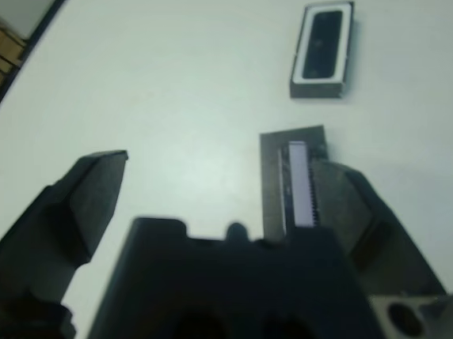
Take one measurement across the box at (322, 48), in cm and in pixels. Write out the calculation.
Physical size ≈ 5.0 cm
Opposite edges: (298, 46), (348, 52)
Size in pixels = √((348 − 298)² + (52 − 46)²) = 50 px
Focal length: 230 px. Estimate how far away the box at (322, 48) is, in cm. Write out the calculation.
Depth = focal length × physical size / size in pixels = 230 × 5.0 / 50 = 23.0 cm
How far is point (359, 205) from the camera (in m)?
0.08
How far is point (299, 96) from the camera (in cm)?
24.1
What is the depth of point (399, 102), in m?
0.21
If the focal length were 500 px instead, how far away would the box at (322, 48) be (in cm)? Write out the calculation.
Depth = focal length × physical size / size in pixels = 500 × 5.0 / 50 = 50.0 cm
